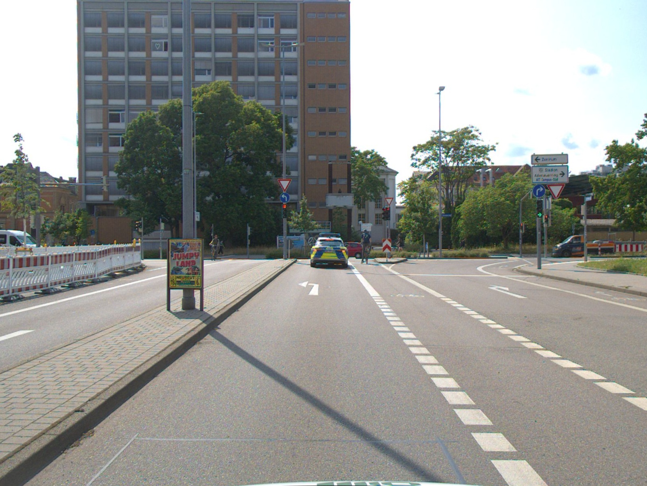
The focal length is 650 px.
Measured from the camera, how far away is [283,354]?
8655mm

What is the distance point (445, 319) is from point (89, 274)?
1442 centimetres

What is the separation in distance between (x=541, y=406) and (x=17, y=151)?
28115 millimetres

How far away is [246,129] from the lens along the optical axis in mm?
77114

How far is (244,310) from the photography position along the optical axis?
44.0ft

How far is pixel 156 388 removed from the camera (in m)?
6.69

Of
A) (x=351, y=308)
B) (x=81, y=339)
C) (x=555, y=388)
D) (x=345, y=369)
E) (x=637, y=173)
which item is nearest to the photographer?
(x=555, y=388)

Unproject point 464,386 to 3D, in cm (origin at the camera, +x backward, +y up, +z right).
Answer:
(-696, -145, 151)

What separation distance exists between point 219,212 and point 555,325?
66398 millimetres

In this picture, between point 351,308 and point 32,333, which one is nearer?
point 32,333

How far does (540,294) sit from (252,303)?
28.4ft

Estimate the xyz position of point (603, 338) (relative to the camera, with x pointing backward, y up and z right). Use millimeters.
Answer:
(-10426, -1463, 4495)

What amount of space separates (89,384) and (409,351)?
4.45 m

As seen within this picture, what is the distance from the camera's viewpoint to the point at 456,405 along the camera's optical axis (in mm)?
6199

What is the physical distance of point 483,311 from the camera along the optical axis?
1402 cm

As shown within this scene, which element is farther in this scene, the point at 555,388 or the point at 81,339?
the point at 81,339

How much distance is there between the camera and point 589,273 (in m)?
26.2

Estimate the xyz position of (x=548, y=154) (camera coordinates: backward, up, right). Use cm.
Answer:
(-3070, 401, 1065)

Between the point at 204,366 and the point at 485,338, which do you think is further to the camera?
the point at 485,338

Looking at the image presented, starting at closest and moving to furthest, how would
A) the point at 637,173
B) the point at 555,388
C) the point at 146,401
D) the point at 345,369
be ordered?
the point at 146,401
the point at 555,388
the point at 345,369
the point at 637,173

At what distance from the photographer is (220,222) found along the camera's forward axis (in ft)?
251

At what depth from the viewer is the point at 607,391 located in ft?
22.5

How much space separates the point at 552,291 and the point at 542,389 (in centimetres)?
1310
